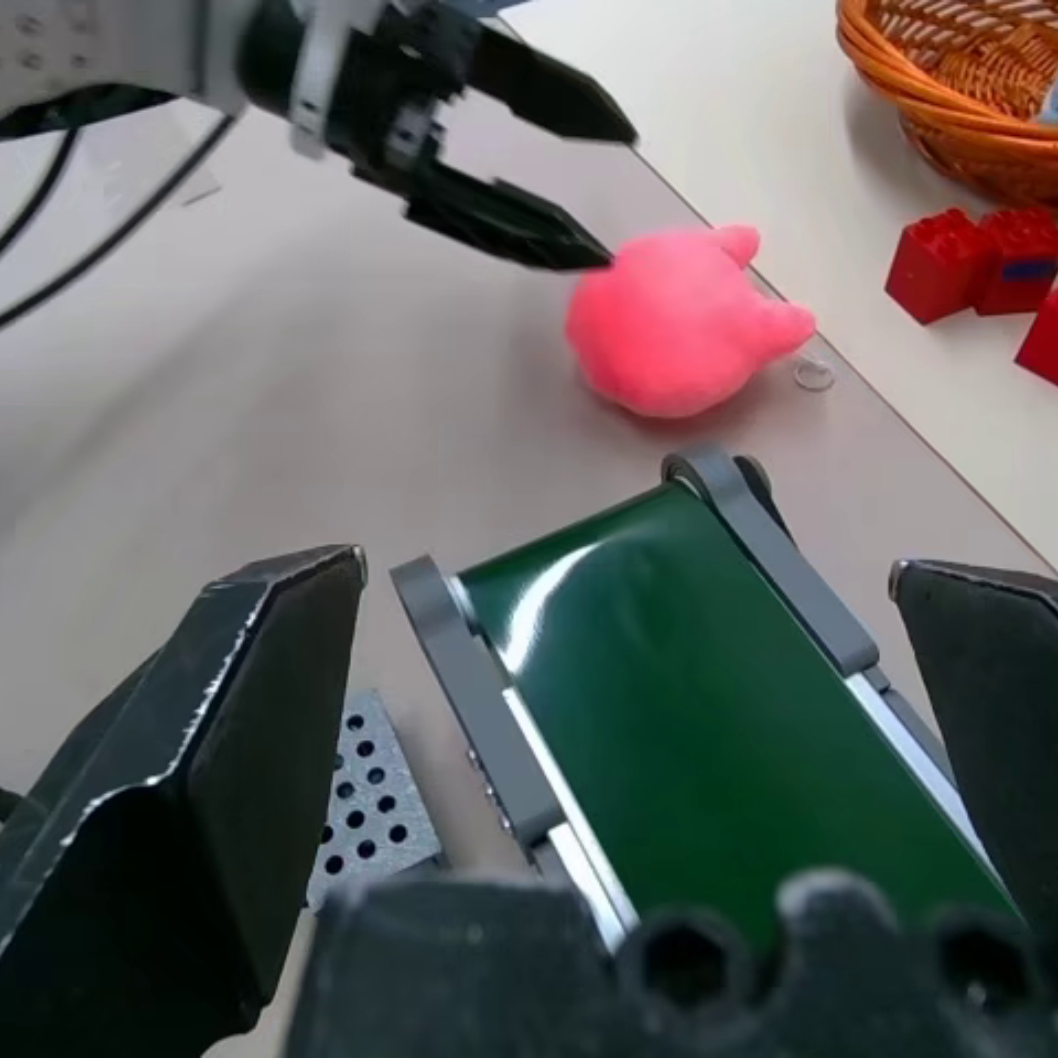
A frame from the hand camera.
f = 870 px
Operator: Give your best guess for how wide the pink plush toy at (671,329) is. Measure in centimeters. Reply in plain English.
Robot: Maybe 7.9 cm.
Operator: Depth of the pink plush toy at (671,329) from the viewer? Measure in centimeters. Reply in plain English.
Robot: That's 34.8 cm.
